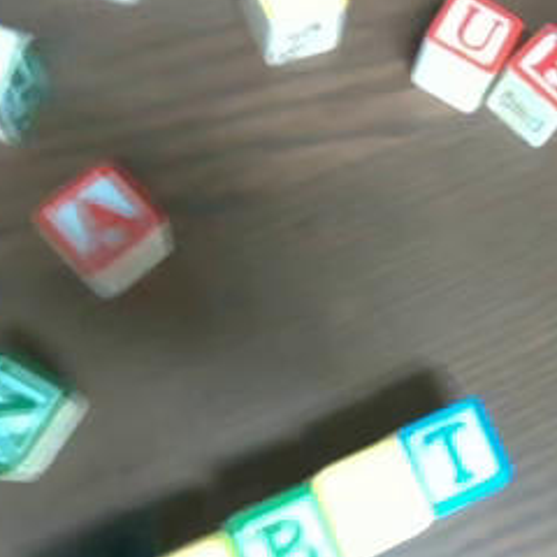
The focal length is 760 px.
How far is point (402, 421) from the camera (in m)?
0.276
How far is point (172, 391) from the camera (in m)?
0.264
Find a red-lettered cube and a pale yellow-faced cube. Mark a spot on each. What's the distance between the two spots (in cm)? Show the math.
Red-lettered cube: pixel (103, 226), depth ~ 24.4 cm
Pale yellow-faced cube: pixel (365, 486), depth ~ 23.8 cm
Difference across the image ~ 11.8 cm
Depth difference = 24.4 - 23.8 = 0.6 cm
Straight-line distance = sqrt(difference across the image**2 + depth difference**2) = sqrt(11.8**2 + 0.6**2) = 11.8 cm
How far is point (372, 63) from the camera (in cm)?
31.3
